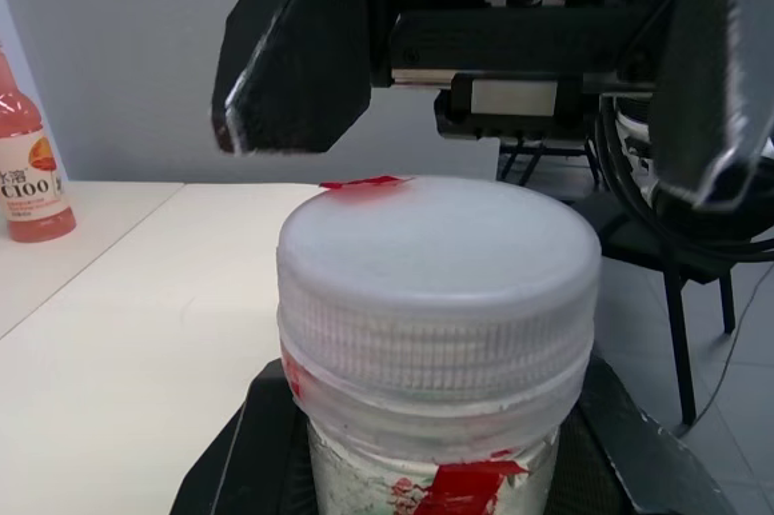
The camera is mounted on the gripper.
Input: Should the juice bottle be moved right or left so that it lands in the horizontal middle of the photo?
A) left
B) right
Output: B) right
Input: If you use the juice bottle as a reference, is the white cap seen at (498, 266) on the left or the right in the photo?
A) left
B) right
Output: B) right
Input: How does the juice bottle compare with the white cap seen at (498, 266) in distance from the camera? Select closer or farther.
A) farther
B) closer
Output: A) farther
Input: Suppose the fingers open to 0.06 m. Is the white cap seen at (498, 266) narrow enough to slip between them?
A) No
B) Yes
Output: B) Yes
Input: If the juice bottle were slid to the white cap seen at (498, 266), which way would it move in the image, down or up?
A) down
B) up
Output: A) down
